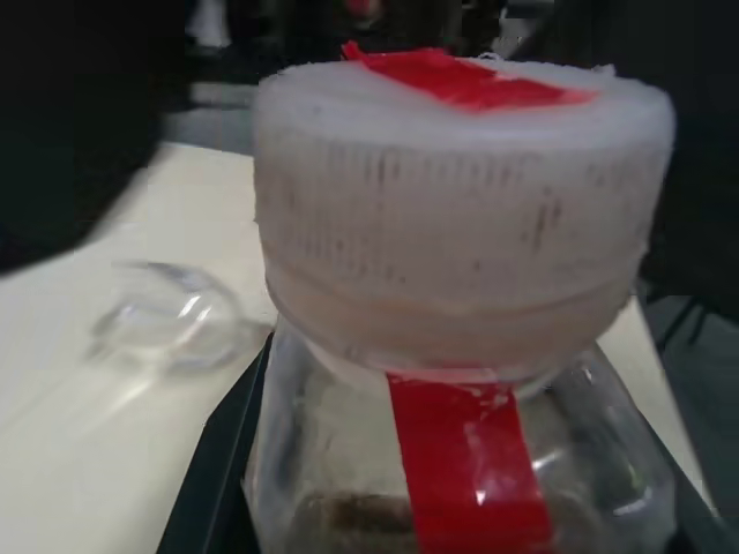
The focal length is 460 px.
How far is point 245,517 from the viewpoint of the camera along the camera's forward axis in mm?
60

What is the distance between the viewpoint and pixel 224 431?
0.07 m

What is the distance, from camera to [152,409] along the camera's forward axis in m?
0.26

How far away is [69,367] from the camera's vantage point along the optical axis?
0.913 feet

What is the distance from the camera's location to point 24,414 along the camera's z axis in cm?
24.8

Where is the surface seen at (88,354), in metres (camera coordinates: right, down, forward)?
(-0.180, 0.049, 0.287)

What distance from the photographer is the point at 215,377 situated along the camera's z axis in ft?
0.92

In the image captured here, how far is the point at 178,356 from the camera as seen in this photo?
267 millimetres

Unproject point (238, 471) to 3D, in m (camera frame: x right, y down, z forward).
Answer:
(-0.018, 0.027, 0.063)

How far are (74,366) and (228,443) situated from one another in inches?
10.55

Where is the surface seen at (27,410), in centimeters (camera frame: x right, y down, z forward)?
(-19.2, 7.4, 25.1)

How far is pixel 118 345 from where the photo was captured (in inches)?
10.68

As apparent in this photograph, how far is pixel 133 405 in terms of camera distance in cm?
25.9
